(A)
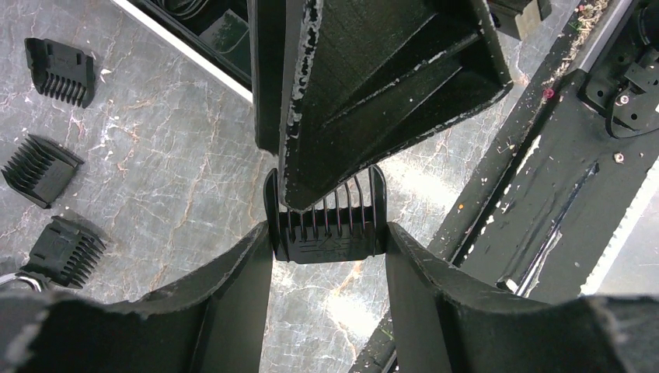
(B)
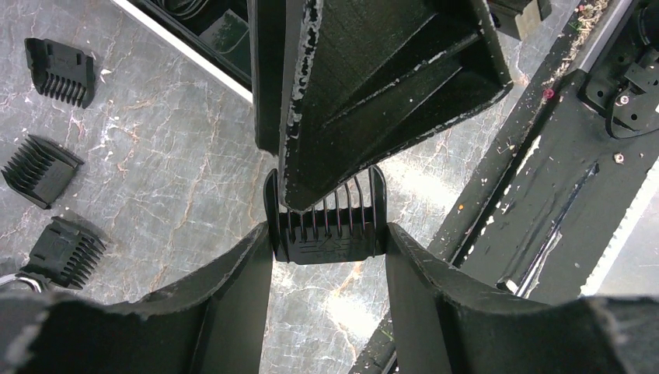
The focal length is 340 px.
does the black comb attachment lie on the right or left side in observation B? Left.
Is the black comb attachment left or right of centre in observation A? Left.
